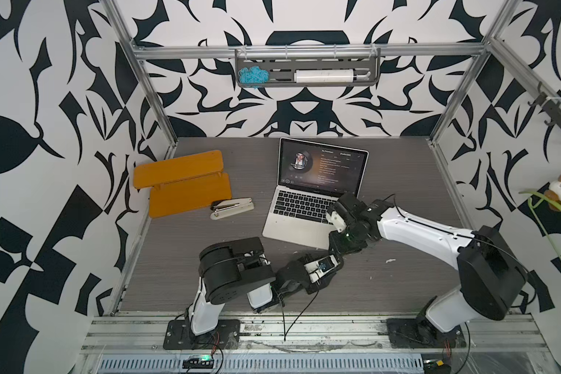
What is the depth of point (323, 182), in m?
1.000
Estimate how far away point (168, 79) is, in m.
1.034
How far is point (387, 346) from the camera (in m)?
0.733
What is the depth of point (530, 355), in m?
0.719
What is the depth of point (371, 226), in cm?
62.3
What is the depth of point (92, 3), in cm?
77.2
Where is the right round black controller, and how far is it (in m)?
(431, 367), 0.723 m
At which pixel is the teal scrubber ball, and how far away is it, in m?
(254, 75), 0.920 m
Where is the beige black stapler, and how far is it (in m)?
(221, 208), 0.977 m
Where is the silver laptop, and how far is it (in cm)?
(311, 176), 99.9 cm
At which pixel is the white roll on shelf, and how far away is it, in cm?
(301, 75), 91.4 cm
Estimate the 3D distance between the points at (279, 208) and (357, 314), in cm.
41.2
